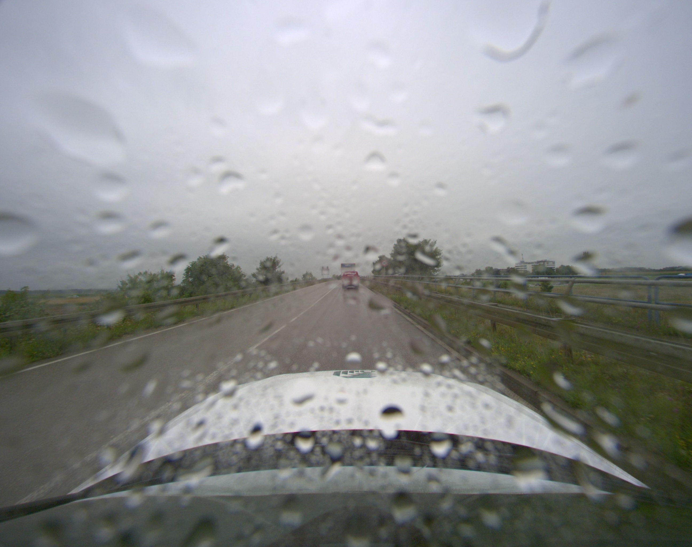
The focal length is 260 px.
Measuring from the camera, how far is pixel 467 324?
6.61 meters

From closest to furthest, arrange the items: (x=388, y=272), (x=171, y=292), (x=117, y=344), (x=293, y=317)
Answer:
(x=117, y=344) < (x=293, y=317) < (x=171, y=292) < (x=388, y=272)

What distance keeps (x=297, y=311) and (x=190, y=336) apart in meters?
4.43

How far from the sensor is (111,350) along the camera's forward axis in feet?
18.5

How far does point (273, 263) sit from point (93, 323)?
29.9 metres

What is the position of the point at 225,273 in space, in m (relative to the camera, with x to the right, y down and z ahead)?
(-10.58, 0.13, 21.88)

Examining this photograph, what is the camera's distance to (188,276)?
20.9 m

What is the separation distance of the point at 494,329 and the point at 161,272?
19435 millimetres

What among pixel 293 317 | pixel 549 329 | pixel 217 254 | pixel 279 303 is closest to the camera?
pixel 549 329

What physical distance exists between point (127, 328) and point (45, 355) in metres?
2.53

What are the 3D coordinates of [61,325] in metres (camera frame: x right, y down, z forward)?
(-6.70, 1.23, 6.01)

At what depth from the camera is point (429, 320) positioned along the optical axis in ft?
25.2

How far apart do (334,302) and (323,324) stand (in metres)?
6.43

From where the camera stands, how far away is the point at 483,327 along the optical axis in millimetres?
5976

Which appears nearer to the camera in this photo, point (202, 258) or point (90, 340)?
point (90, 340)

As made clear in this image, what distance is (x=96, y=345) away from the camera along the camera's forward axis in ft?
20.4

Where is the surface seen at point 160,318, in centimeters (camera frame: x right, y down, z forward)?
(-667, 160, 907)

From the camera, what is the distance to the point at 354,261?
45.1 m

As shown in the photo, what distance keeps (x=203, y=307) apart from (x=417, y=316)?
925cm

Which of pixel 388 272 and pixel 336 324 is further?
pixel 388 272

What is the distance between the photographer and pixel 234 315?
1047 centimetres

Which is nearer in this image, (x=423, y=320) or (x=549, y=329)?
(x=549, y=329)

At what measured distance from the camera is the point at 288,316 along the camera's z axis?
378 inches
